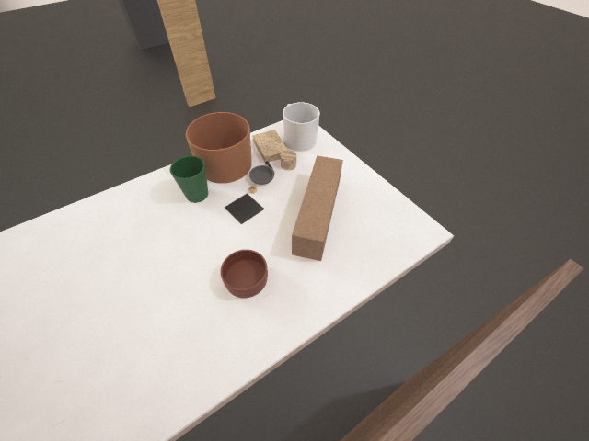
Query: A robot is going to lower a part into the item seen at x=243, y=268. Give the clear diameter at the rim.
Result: 0.075 meters
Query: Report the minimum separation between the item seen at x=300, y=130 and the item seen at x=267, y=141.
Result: 0.010 meters
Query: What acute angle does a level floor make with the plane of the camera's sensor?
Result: 38°
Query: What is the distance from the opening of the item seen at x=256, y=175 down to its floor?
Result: 0.011 meters
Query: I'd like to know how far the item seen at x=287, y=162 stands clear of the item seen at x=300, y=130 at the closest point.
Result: 0.035 meters
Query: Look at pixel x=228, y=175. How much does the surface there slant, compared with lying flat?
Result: 86°
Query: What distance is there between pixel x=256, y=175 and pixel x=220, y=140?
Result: 0.141 meters
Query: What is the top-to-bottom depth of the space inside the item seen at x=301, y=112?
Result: 0.076 meters
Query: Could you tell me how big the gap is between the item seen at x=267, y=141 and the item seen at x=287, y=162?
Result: 0.008 meters
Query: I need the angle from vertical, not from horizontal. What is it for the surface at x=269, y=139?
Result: 90°
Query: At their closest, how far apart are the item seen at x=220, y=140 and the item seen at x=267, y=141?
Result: 0.025 meters
